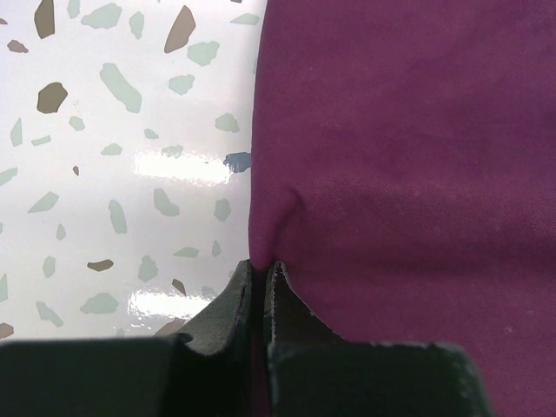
Operator: Where along the depth axis is the surface at (420, 16), counting from the camera?
[a] 11.5 centimetres [b] 17.8 centimetres
Robot: b
Operator: How far does the surface at (301, 221) sit from the surface at (219, 176)?
[a] 5.2 centimetres [b] 7.9 centimetres [c] 3.4 centimetres
Robot: a
Operator: Looking at this photo, what's the depth of the surface at (301, 221)?
[a] 53.0 centimetres [b] 17.3 centimetres [c] 36.5 centimetres [d] 25.1 centimetres
Robot: b
